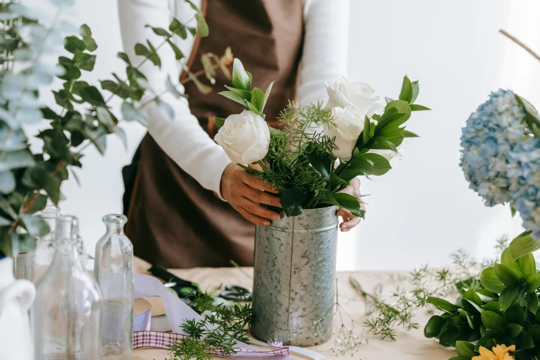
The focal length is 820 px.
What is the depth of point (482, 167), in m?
0.806
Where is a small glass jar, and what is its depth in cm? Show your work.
Position in the image: (116, 287)
Edge pixels: (113, 214), (118, 358)
Span in pixels = √((118 − 113)² + (358 − 214)²) = 144 px
True span ≈ 16.1 cm
Depth = focal length × true span / span in pixels = 820 × 16.1 / 144 = 91.7 cm
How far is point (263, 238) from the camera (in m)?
1.018
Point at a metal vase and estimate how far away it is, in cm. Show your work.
Position in the image: (295, 278)
Edge pixels: (285, 344), (305, 210)
Span in pixels = √((305 − 285)² + (344 − 210)²) = 135 px
True span ≈ 16.5 cm
Depth = focal length × true span / span in pixels = 820 × 16.5 / 135 = 100.2 cm
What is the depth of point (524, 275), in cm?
91.5
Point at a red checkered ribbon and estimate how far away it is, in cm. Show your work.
Position in the image: (173, 338)
Edge pixels: (133, 336), (289, 354)
Span in pixels = √((289 − 133)² + (354 − 336)²) = 157 px
True span ≈ 19.0 cm
Depth = focal length × true span / span in pixels = 820 × 19.0 / 157 = 99.2 cm
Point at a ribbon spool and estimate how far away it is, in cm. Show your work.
Position in the image: (141, 314)
Edge pixels: (141, 298), (142, 330)
Span in pixels = √((142 − 141)² + (330 − 298)²) = 32 px
True span ≈ 4.0 cm
Depth = focal length × true span / span in pixels = 820 × 4.0 / 32 = 102.5 cm
